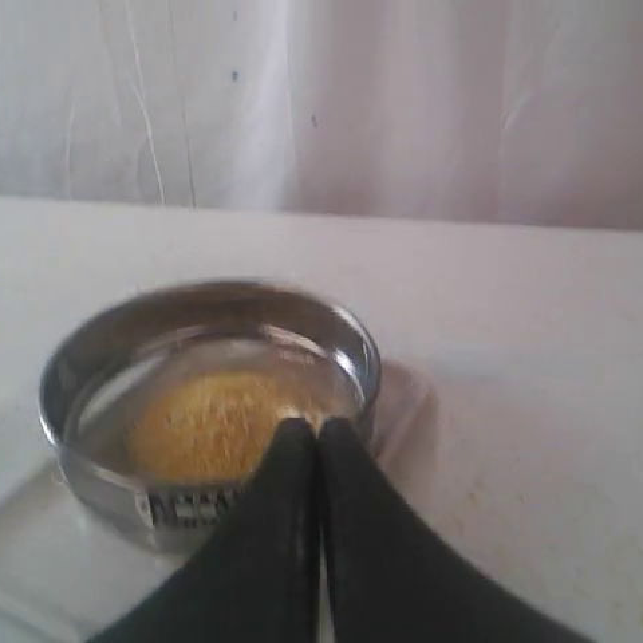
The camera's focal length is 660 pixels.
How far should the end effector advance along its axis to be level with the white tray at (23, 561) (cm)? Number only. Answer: 18.2
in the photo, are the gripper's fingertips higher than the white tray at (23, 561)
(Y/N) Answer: Y
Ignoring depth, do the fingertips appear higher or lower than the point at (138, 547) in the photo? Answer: higher
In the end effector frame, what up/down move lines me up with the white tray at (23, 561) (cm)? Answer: down 18.2
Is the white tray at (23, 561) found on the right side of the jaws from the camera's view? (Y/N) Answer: N
